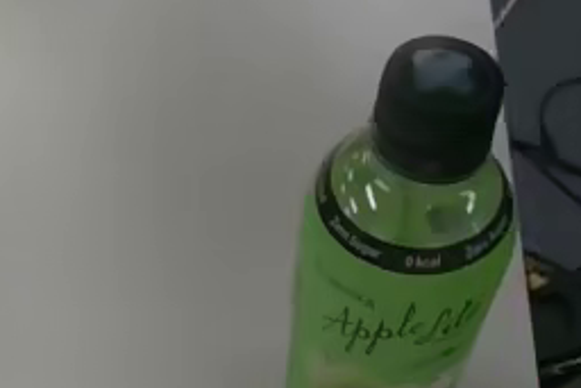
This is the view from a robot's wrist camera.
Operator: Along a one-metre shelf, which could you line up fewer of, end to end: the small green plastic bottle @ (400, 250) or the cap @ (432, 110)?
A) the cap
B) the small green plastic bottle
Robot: B
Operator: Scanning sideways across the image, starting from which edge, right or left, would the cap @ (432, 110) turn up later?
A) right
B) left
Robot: B
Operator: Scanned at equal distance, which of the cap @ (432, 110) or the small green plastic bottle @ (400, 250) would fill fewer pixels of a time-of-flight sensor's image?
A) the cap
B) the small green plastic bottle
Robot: A
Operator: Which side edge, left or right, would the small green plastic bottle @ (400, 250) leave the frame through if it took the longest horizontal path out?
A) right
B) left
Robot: B
